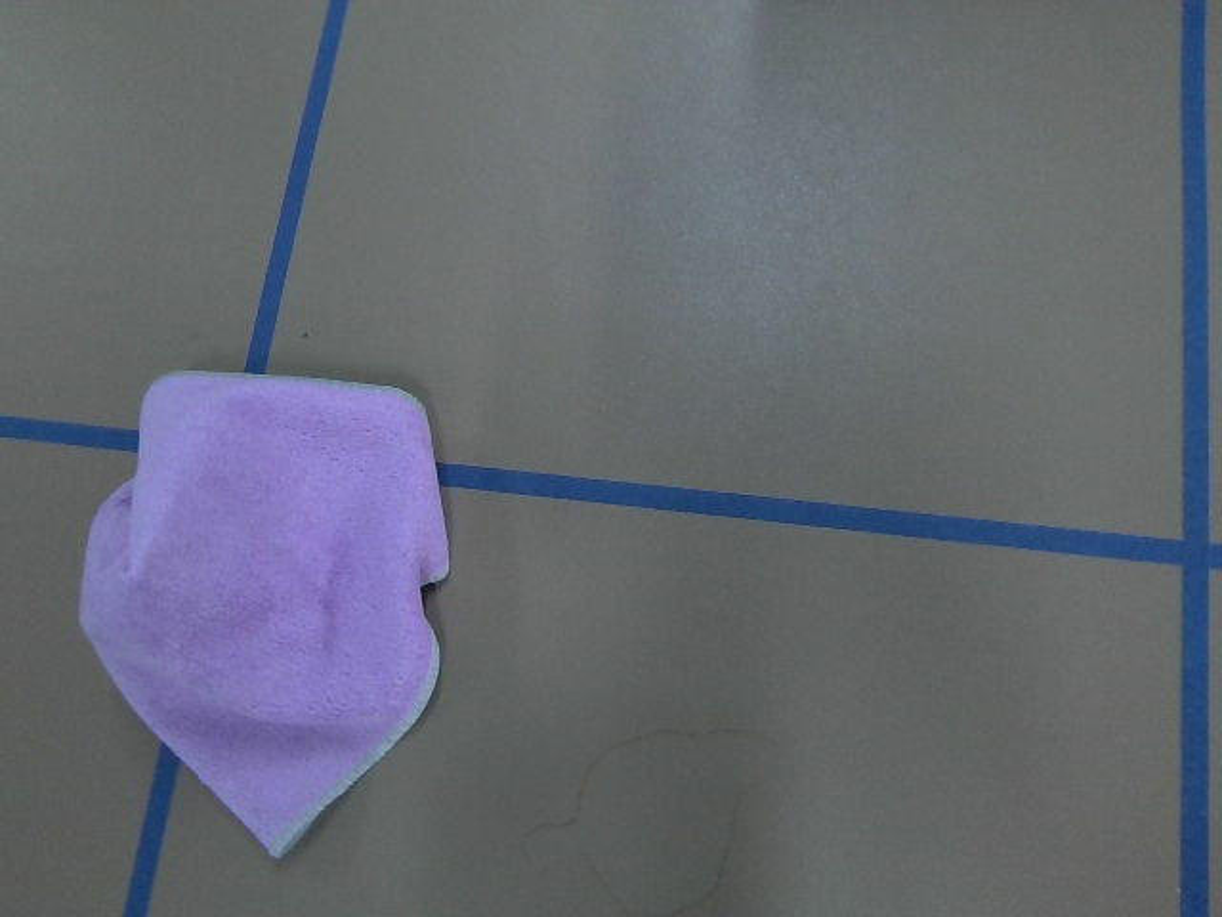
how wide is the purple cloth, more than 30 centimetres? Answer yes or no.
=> No.
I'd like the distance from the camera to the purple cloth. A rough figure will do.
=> About 33 centimetres.
